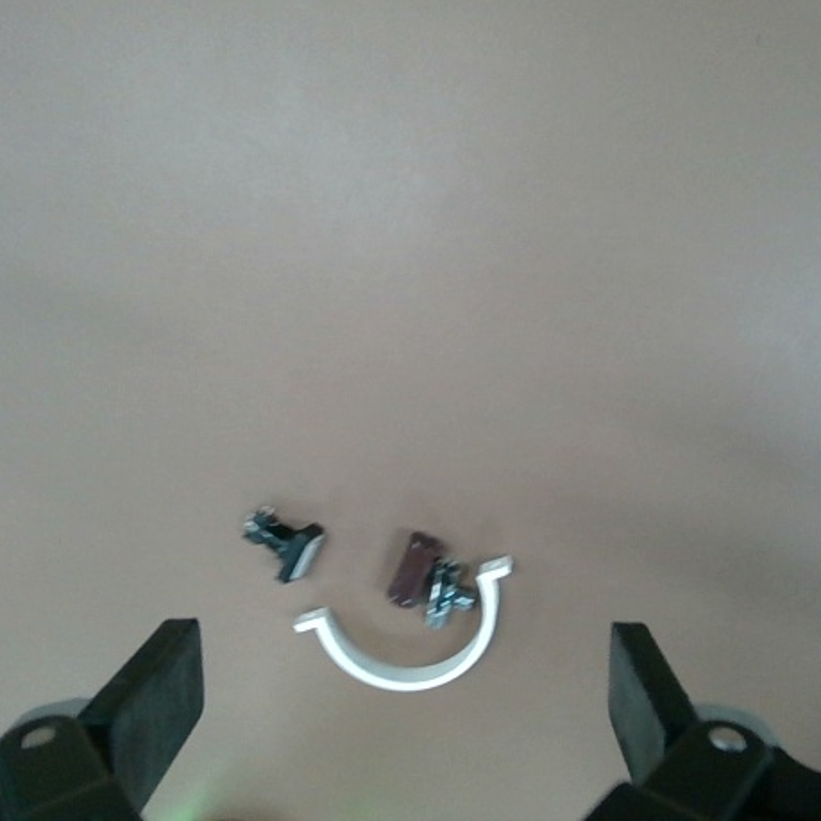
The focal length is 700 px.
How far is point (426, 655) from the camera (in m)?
0.633
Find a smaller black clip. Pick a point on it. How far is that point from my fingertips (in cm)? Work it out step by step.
Where the fingertips would meet: at (405, 661), depth ≈ 16.4 cm
Smaller black clip: at (287, 539), depth ≈ 60.8 cm
Forward = object depth - fingertip depth = 60.8 - 16.4 = 44.4 cm
Right of the fingertips ≈ -13.2 cm
Down from the fingertips ≈ 6.0 cm
Total distance = √(forward² + right² + down²) = √(44.4² + (-13.2)² + 6.0²) = 46.7 cm
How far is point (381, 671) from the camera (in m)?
0.629
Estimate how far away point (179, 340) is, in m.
0.600
